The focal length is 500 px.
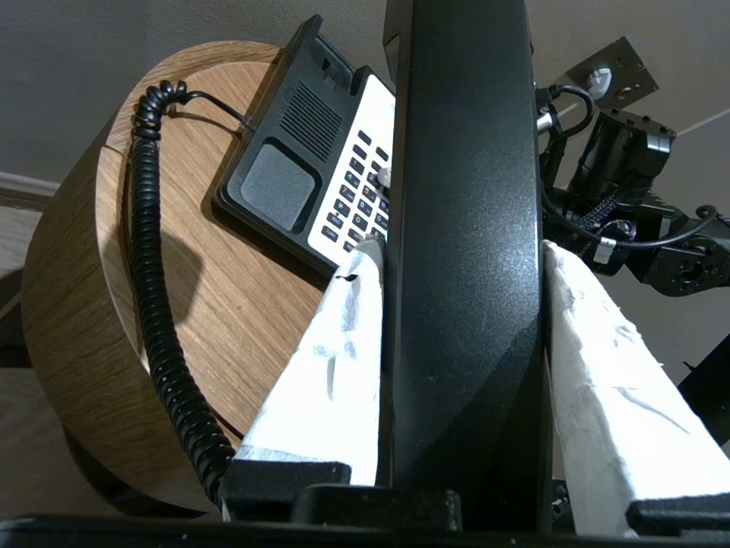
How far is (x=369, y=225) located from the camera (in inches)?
16.66

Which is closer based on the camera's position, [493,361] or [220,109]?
[493,361]

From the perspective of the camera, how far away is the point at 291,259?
393mm

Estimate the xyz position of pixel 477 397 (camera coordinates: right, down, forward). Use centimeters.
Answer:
(2.2, 2.4, 9.2)

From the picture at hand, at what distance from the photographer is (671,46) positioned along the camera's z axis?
0.67 metres

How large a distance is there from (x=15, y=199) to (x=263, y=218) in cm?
59.3

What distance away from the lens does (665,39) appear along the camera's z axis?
0.66m

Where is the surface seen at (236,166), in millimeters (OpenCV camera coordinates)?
(-90, -76, 361)

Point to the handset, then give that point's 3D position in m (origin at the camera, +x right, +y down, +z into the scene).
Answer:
[463,227], at (0.021, -0.010, 0.102)

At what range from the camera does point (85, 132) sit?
0.65 m

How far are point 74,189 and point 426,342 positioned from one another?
0.32 metres

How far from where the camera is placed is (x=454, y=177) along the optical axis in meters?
0.11

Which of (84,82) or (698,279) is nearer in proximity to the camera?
(698,279)

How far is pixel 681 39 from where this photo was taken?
66.4 centimetres

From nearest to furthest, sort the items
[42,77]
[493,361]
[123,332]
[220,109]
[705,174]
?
[493,361] → [123,332] → [220,109] → [42,77] → [705,174]

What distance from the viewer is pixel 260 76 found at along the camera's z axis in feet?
1.39

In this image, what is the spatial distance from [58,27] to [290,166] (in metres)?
0.30

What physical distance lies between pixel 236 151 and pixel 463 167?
0.30 metres
